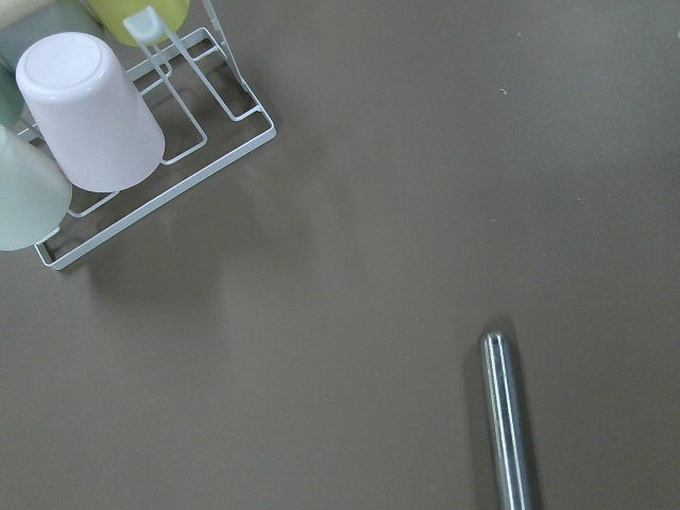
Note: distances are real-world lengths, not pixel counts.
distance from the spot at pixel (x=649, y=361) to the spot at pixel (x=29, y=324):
0.50 metres
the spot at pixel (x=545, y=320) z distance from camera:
0.39 metres
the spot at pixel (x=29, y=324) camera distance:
0.41 metres
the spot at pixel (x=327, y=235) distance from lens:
0.42 metres
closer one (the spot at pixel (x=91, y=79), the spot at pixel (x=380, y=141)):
The spot at pixel (x=91, y=79)
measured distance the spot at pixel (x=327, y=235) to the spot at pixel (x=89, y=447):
0.25 metres
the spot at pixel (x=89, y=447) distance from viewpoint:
0.38 metres
